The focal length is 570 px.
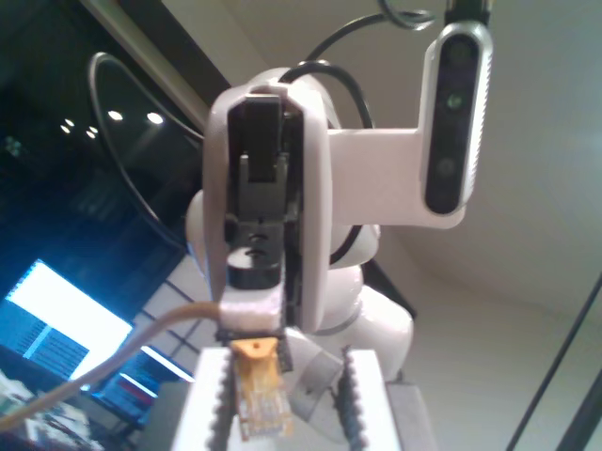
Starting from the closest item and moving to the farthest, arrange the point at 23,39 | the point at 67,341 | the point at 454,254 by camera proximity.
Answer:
1. the point at 67,341
2. the point at 23,39
3. the point at 454,254

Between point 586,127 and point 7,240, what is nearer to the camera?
point 586,127

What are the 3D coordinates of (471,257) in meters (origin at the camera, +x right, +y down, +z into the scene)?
(0.977, 0.163, 3.314)

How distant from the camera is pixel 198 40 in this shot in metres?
2.59

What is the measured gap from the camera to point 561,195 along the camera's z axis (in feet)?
7.94

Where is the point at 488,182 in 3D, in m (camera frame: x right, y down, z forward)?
(0.859, -0.216, 2.652)

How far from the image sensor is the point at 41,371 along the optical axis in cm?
210.0

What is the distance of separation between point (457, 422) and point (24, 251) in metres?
2.37

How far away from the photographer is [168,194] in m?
3.26

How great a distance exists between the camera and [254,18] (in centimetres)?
261.1

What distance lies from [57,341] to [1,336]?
190 mm

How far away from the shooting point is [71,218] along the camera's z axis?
114.67 inches

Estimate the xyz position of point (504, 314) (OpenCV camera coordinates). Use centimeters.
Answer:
(119.4, 49.9, 340.2)

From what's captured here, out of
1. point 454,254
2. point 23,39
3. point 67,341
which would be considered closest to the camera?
point 67,341

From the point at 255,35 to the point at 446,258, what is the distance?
1.75m

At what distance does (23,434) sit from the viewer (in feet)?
5.21

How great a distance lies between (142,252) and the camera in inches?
122.22

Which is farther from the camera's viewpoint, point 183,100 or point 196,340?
point 196,340

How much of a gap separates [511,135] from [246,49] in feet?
4.22

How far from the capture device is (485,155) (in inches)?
98.53

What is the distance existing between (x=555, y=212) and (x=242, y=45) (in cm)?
162.5

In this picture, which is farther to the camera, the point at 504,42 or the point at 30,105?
the point at 30,105

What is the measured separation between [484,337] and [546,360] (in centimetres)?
37.8
